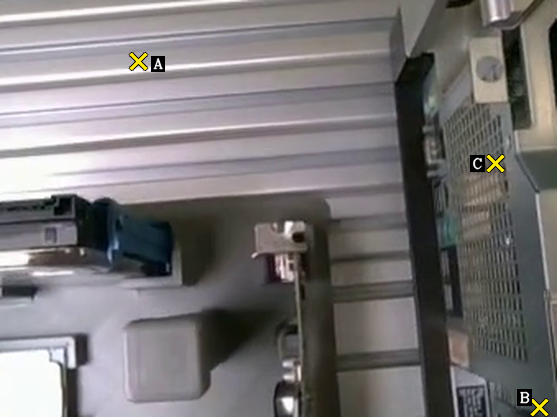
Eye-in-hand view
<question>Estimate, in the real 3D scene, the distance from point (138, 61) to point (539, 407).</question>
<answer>299 mm</answer>
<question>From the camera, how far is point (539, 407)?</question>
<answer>216 mm</answer>
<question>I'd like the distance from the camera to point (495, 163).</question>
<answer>248 mm</answer>
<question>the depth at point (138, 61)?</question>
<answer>400 mm</answer>
